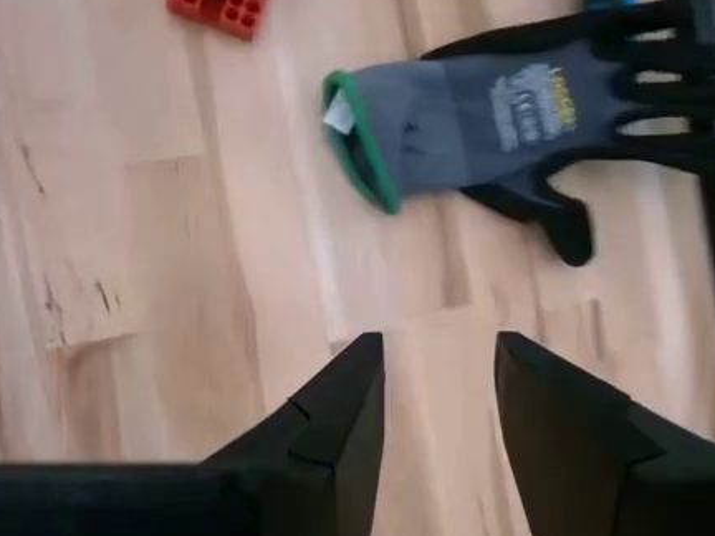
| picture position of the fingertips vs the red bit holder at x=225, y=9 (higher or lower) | lower |
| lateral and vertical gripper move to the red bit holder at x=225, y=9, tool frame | 3.6 inches left, 3.3 inches up |
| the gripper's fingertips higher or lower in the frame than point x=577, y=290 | lower |
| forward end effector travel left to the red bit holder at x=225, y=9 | 7.7 inches |
